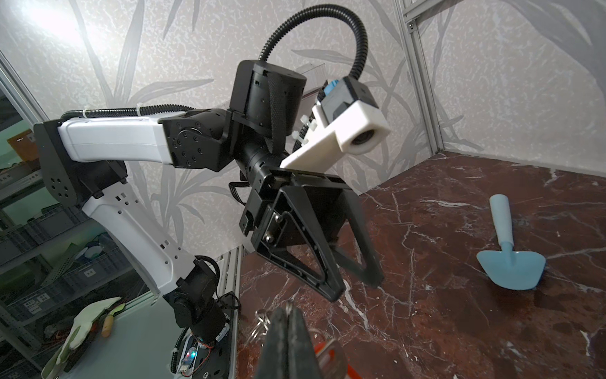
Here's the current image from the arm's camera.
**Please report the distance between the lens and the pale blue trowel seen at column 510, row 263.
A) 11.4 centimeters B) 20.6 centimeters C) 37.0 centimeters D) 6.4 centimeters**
C

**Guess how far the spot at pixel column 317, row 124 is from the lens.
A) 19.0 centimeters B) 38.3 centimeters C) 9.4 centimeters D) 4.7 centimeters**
A

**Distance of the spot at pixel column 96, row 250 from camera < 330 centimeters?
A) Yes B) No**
A

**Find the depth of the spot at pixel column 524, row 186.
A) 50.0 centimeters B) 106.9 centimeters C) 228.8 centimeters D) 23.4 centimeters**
A

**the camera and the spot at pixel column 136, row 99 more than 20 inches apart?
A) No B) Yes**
B

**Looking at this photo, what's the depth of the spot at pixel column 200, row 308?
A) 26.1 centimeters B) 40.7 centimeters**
B

